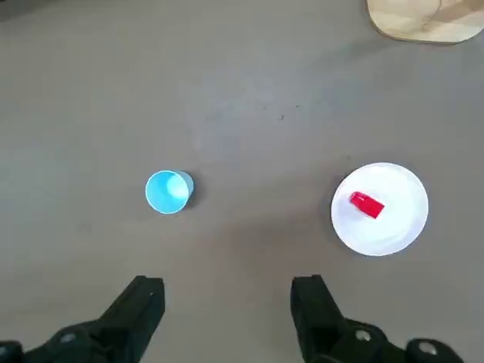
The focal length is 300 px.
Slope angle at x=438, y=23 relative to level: 6°
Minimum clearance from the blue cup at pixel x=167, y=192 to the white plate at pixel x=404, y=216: 266 mm
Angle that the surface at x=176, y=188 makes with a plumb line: 88°
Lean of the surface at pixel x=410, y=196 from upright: 86°
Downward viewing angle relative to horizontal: 81°
